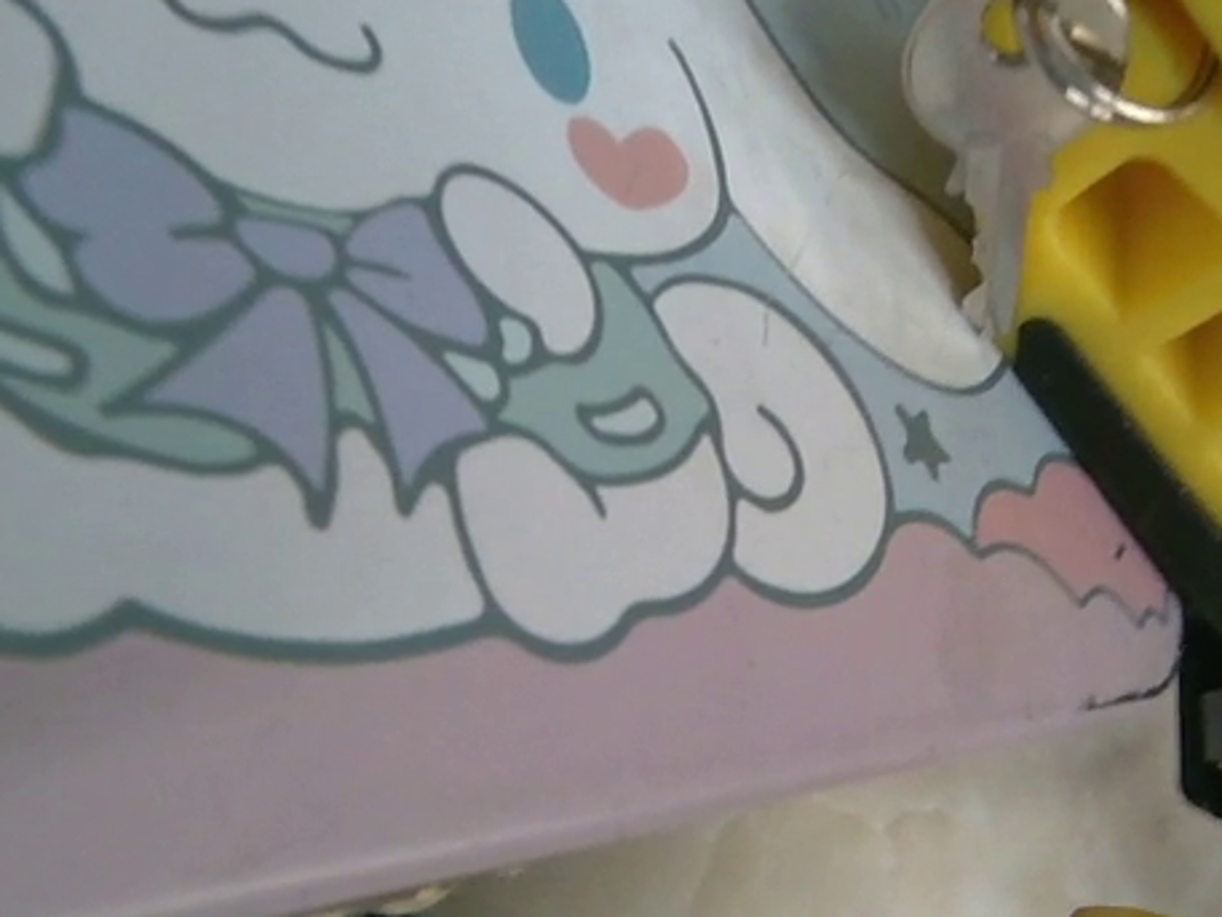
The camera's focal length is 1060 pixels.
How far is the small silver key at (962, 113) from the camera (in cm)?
7.8
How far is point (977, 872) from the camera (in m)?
0.188
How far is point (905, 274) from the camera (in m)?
0.082
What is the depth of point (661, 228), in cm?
6.4
